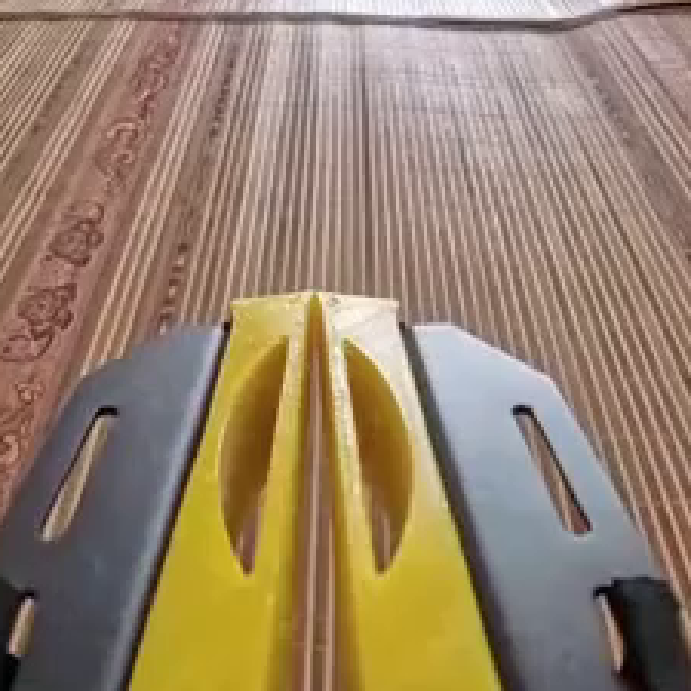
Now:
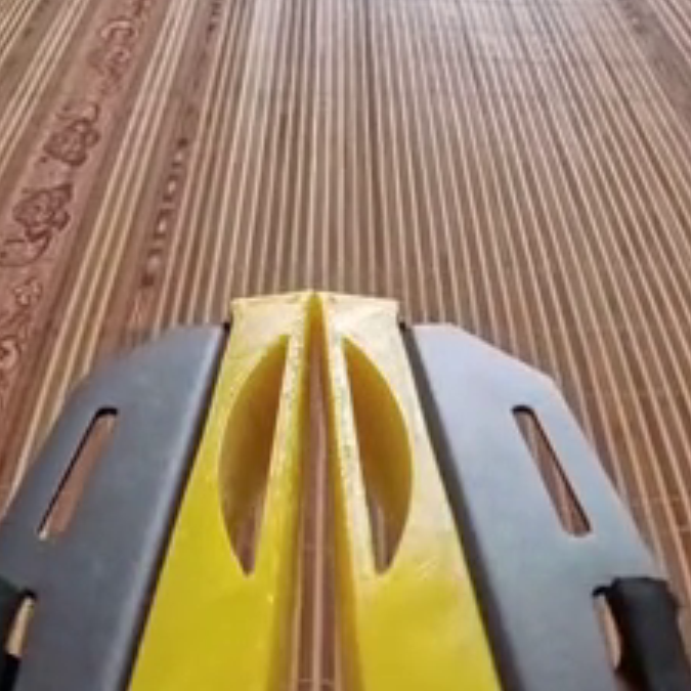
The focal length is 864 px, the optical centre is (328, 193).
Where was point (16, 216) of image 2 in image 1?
[20, 313]
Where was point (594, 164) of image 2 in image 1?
[582, 278]
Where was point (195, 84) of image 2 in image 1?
[197, 187]
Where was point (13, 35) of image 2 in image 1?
[21, 131]
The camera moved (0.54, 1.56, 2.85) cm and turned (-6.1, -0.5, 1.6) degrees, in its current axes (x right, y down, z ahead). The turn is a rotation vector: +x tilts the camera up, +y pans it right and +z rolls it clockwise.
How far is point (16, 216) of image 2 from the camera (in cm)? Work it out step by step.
Same point in image 1: (20, 313)
Lens distortion: too large to triangulate
Depth ~ 76.2 cm
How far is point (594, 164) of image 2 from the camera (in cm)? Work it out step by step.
Same point in image 1: (582, 278)
Lens distortion: too large to triangulate
Depth ~ 81.5 cm
